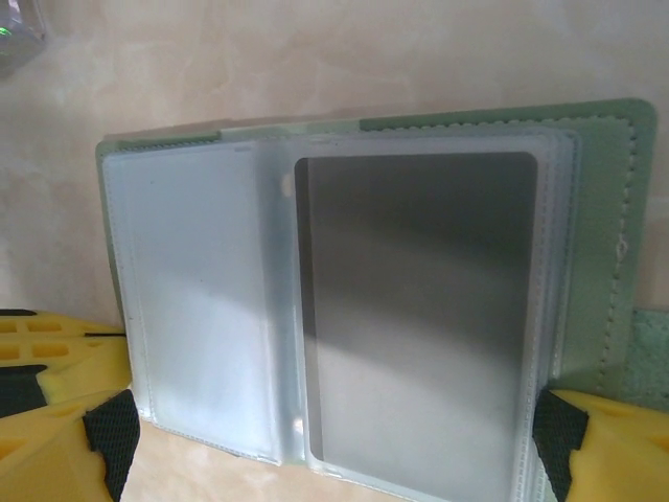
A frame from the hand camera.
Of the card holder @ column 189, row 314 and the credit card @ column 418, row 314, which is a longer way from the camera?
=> The card holder
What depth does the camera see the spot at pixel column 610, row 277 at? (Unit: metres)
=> 0.085 metres
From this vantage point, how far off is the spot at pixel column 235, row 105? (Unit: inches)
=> 4.6 inches
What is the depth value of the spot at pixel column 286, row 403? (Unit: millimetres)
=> 122 millimetres
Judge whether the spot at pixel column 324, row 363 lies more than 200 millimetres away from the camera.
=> Nope
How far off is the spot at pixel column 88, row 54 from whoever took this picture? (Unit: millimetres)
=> 139 millimetres
